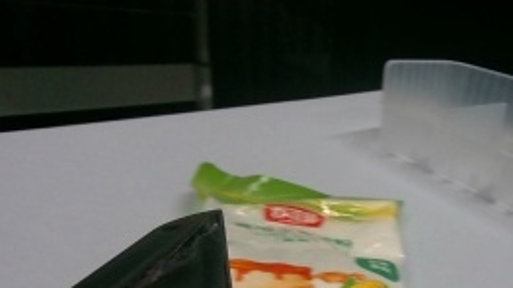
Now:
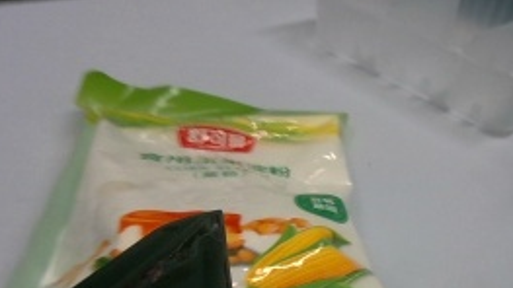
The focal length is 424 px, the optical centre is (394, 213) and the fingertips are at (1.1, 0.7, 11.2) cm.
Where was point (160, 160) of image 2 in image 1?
[250, 228]
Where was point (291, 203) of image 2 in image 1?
[353, 262]
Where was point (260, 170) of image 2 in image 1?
[328, 240]
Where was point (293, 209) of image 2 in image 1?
[354, 266]
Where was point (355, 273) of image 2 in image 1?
out of view
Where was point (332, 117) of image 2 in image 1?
[390, 203]
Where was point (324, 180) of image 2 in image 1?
[381, 251]
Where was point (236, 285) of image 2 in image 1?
out of view
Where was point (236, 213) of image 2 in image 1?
[308, 266]
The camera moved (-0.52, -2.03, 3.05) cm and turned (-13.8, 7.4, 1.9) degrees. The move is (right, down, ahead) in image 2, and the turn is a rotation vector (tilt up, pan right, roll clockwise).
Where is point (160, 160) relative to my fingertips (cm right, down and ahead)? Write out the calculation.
Same point in image 1: (250, 228)
Lens distortion: small
Corrected for the turn = (250, 228) rotated by (13.8, -7.4, -1.9) degrees = (181, 129)
Parallax in y = 129 - 160 = -31 px
Pixels from centre = 129 - 213 = -84 px
Depth = (focal length × move down - pixels from centre × move ahead) / parallax = (424 × (-2.03) - (-84) × 3.05) / (-31) = (-860.72 - (-256.2)) / (-31) = -604.52 / (-31) = 19.5 cm
Right of the camera = (x - centre x) × depth / focal length = (160 - 394) × 19.5 / 424 = -10.8 cm
Down from the camera = (y - centre y) × depth / focal length = (160 - 213) × 19.5 / 424 = -2.4 cm
Offset = (right, down, depth) - fingertips = (-10.8, -2.4, 19.5) - (1.1, 0.7, 11.2) = (-11.9, -3.1, 8.3) cm
Between the fingers? no
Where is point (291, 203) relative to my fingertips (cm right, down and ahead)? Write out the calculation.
Same point in image 1: (353, 262)
Lens distortion: small
Corrected for the turn = (353, 262) rotated by (13.8, -7.4, -1.9) degrees = (296, 162)
Parallax in y = 162 - 203 = -41 px
Pixels from centre = 162 - 213 = -51 px
Depth = (focal length × move down - pixels from centre × move ahead) / parallax = (424 × (-2.03) - (-51) × 3.05) / (-41) = (-860.72 - (-155.55)) / (-41) = -705.17 / (-41) = 17.2 cm
Right of the camera = (x - centre x) × depth / focal length = (291 - 394) × 17.2 / 424 = -4.2 cm
Down from the camera = (y - centre y) × depth / focal length = (203 - 213) × 17.2 / 424 = -0.4 cm
Offset = (right, down, depth) - fingertips = (-4.2, -0.4, 17.2) - (1.1, 0.7, 11.2) = (-5.3, -1.1, 6.0) cm
Between the fingers? no
